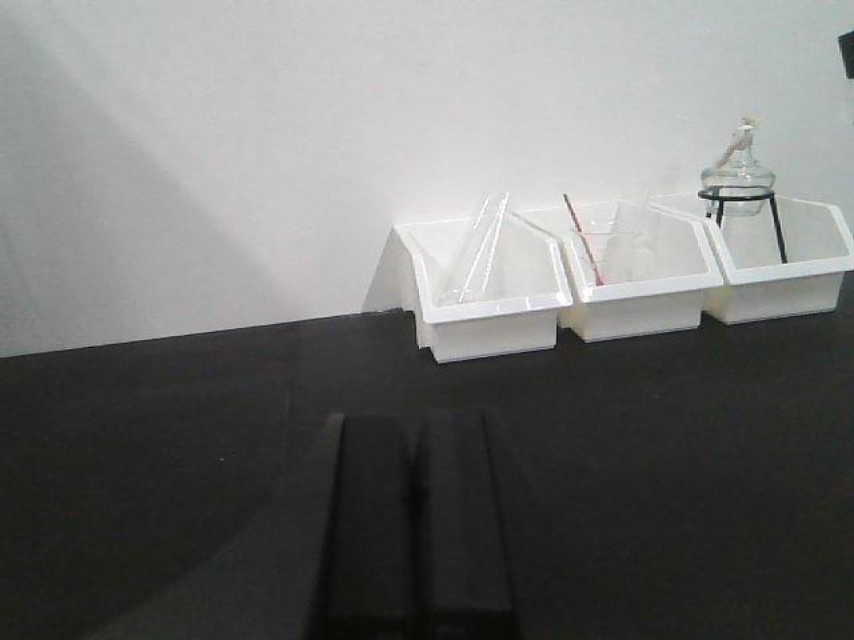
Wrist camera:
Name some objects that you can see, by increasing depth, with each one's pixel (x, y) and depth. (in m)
- white plastic bin: [674, 263]; 0.737 m
- white plastic bin: [818, 242]; 0.741 m
- white plastic bin: [527, 287]; 0.744 m
- black metal stand: [713, 194]; 0.756 m
- clear plastic tube: [469, 276]; 0.834 m

